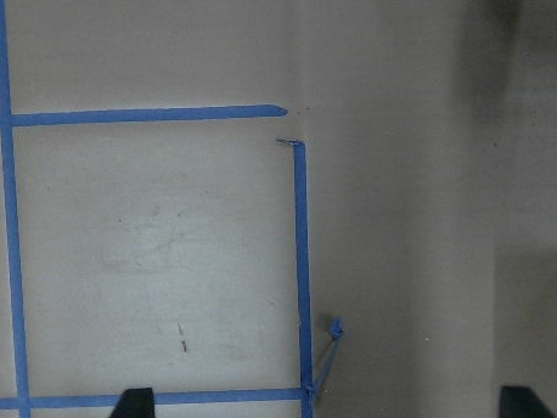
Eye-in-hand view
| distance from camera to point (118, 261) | 18.6 inches |
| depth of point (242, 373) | 18.9 inches |
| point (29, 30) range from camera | 18.1 inches |
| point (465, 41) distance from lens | 17.9 inches |
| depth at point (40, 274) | 18.7 inches |
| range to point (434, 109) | 18.1 inches |
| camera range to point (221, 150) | 18.3 inches |
